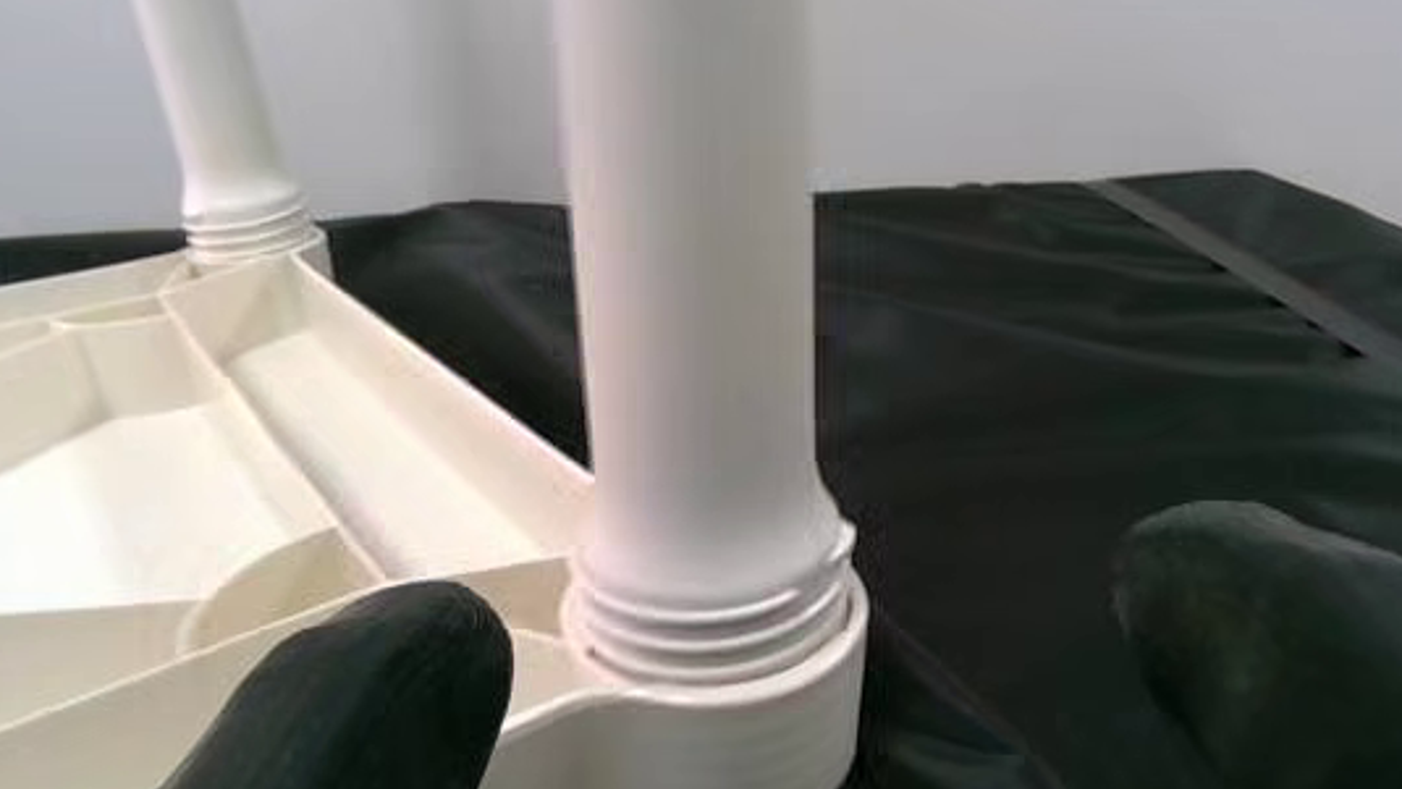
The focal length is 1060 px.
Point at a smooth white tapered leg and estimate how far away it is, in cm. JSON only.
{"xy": [711, 567], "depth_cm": 16.7}
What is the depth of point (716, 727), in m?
0.16
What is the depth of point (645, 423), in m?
0.16
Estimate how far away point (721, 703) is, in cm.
16.3
